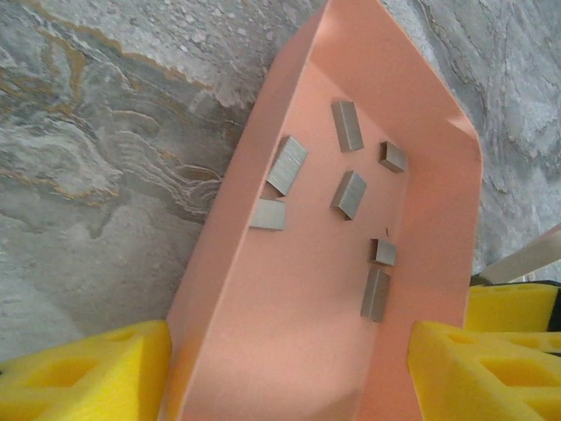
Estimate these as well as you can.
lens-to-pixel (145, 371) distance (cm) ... 8
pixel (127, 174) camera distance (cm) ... 12
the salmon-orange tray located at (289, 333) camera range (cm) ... 15
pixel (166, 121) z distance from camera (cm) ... 13
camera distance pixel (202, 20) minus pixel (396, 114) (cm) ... -5
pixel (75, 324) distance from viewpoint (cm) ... 10
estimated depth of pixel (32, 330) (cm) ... 10
